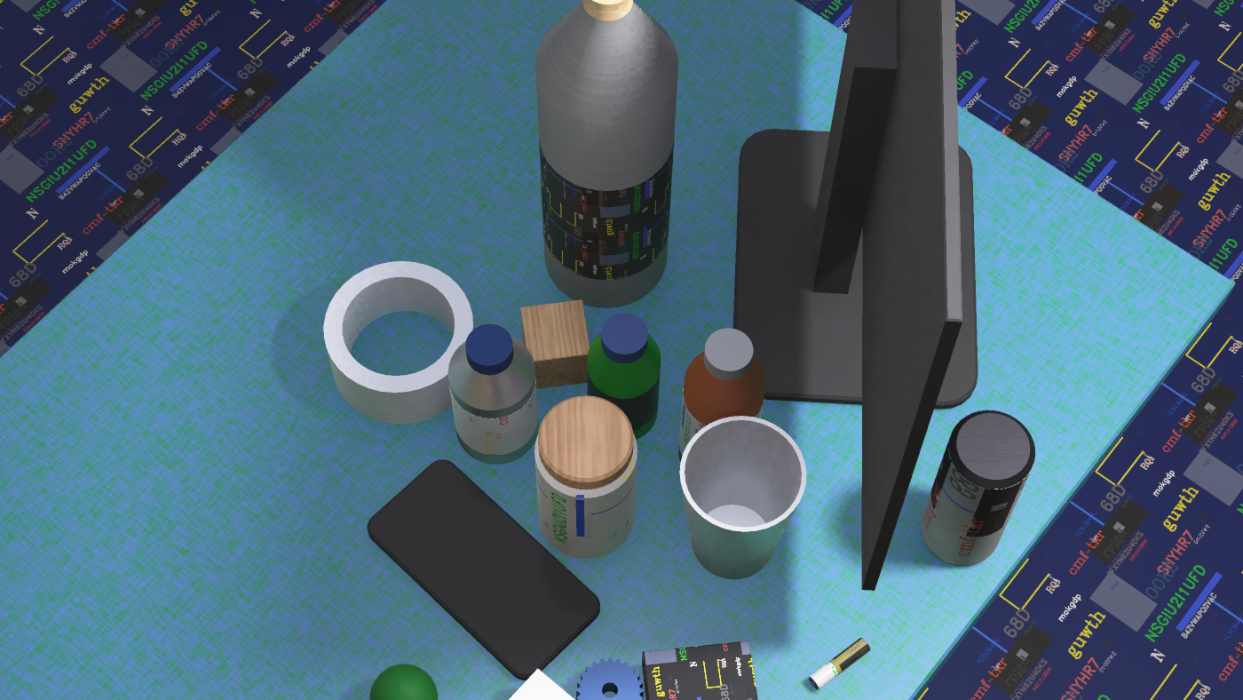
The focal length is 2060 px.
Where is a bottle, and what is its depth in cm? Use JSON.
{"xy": [494, 395], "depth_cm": 132.0}
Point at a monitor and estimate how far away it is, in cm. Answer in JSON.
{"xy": [903, 250], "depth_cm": 114.4}
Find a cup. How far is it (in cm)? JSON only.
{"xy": [740, 492], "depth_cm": 136.9}
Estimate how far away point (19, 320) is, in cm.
238.0
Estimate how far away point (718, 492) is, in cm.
136.5
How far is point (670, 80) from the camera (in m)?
1.26
